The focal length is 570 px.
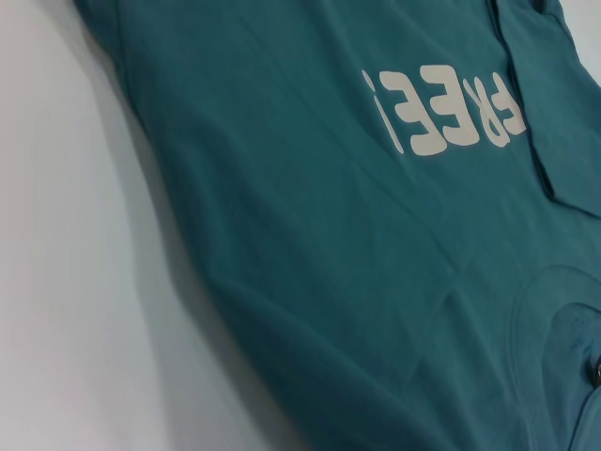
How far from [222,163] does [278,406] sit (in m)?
0.09

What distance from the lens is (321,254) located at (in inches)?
9.10

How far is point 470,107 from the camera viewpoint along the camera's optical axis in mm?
369

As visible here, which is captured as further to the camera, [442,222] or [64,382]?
[442,222]

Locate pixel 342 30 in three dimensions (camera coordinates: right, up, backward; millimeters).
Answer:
(26, 108, -313)

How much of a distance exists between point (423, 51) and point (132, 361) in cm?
27.0

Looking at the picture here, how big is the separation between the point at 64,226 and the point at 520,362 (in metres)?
0.23

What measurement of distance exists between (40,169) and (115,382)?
0.233ft

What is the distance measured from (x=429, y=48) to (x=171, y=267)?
24.7 cm

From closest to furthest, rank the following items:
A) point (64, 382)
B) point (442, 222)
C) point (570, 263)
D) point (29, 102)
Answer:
point (64, 382) < point (29, 102) < point (442, 222) < point (570, 263)

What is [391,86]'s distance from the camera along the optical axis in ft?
1.05

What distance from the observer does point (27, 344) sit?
160 millimetres

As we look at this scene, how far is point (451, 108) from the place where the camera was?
0.35 meters

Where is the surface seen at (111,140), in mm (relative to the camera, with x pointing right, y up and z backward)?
(-65, 31, -203)

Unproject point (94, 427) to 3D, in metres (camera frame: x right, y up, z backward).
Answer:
(-0.056, -0.056, -0.161)

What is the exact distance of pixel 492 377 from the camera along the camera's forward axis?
0.876 feet

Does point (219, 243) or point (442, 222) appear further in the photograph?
point (442, 222)

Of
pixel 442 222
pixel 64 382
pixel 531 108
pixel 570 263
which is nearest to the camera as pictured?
pixel 64 382

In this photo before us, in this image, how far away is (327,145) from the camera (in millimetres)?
265

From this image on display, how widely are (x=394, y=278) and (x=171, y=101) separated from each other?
0.12 m

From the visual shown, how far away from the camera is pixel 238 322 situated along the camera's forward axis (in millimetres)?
194

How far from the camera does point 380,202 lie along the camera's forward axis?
27.1cm
